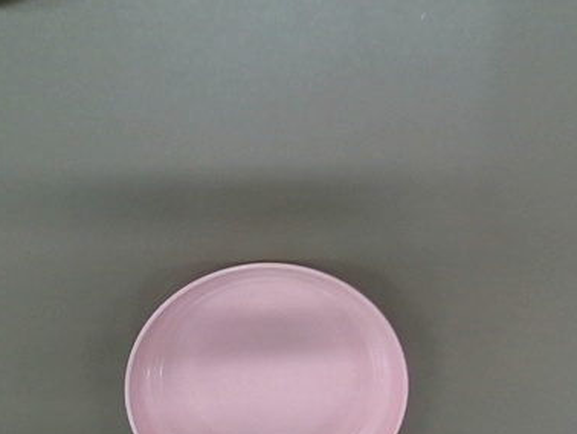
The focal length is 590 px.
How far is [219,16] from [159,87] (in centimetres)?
5.7

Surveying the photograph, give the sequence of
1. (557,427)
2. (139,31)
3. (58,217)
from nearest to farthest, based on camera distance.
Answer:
(139,31), (58,217), (557,427)

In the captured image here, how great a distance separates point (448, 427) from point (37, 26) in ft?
1.297

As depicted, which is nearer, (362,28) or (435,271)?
(362,28)

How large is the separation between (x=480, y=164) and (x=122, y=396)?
30.2cm

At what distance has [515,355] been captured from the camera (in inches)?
16.98

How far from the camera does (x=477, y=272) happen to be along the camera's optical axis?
0.415 m

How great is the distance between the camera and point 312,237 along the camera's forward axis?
405 mm

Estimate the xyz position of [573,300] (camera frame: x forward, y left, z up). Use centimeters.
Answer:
(42.3, -21.0, -6.1)

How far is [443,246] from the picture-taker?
16.13 inches

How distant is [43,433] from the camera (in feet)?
1.414

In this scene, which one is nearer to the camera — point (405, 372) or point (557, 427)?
point (405, 372)

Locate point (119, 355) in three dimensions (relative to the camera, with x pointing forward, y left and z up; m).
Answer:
(0.420, 0.120, -0.099)

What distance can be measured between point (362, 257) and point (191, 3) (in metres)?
0.194

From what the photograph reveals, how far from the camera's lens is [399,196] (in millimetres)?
401

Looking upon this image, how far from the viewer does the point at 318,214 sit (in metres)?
0.402

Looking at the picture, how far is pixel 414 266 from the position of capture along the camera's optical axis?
0.413 metres

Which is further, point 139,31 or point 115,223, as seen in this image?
point 115,223

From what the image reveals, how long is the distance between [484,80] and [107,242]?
0.269 metres

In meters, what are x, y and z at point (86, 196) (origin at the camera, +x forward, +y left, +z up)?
(0.393, 0.131, 0.013)

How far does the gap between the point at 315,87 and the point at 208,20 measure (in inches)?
2.98

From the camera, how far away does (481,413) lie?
44.1 cm

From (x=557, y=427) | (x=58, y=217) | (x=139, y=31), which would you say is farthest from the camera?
(x=557, y=427)
